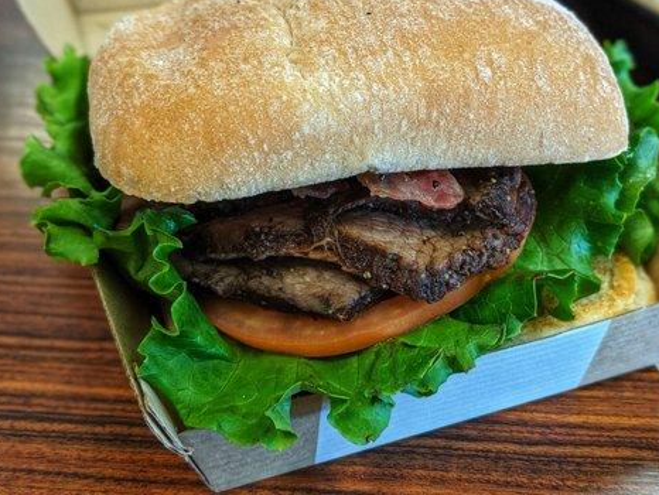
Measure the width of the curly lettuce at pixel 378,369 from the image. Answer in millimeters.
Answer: My estimate is 135 mm.
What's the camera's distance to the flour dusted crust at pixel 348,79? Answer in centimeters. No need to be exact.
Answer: About 25 cm from the camera.
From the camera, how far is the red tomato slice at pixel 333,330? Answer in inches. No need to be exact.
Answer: 10 in or so.
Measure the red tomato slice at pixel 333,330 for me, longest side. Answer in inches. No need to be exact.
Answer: Around 3 in, longest side.
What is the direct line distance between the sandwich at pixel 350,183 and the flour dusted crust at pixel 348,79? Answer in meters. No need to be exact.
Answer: Estimated: 0.03 m.
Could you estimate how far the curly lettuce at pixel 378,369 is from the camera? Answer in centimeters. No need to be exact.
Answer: 25 cm or so.
